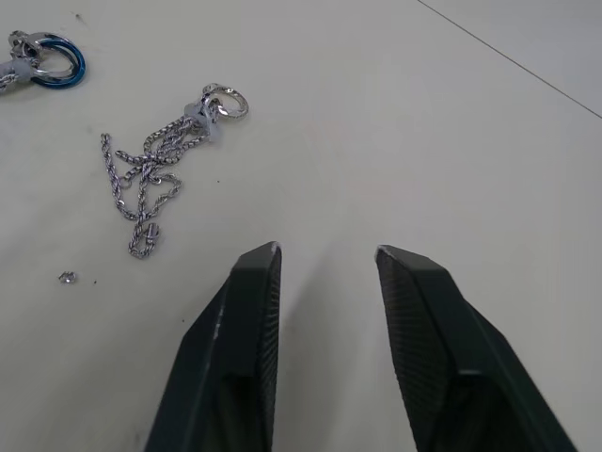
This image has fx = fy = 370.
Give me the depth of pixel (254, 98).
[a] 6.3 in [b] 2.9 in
[a] 6.3 in

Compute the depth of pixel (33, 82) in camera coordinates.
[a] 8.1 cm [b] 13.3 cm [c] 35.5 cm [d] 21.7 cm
[b] 13.3 cm

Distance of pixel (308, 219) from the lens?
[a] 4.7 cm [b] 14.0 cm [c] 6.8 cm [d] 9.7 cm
[b] 14.0 cm

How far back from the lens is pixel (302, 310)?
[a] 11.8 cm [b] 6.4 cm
[a] 11.8 cm

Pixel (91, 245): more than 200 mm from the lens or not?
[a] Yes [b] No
[b] No

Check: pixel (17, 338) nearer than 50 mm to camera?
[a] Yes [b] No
[b] No

